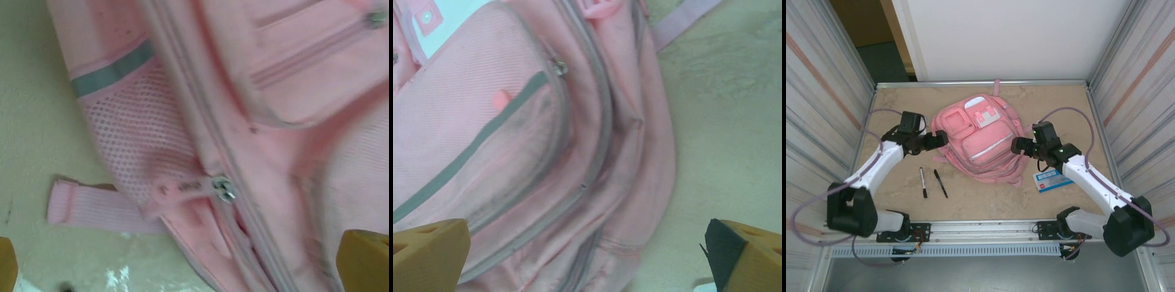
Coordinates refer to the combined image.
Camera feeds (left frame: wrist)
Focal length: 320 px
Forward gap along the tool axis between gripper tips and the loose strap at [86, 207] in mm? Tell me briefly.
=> Still 91 millimetres.
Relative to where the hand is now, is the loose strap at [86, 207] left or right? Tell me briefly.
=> Left, no doubt.
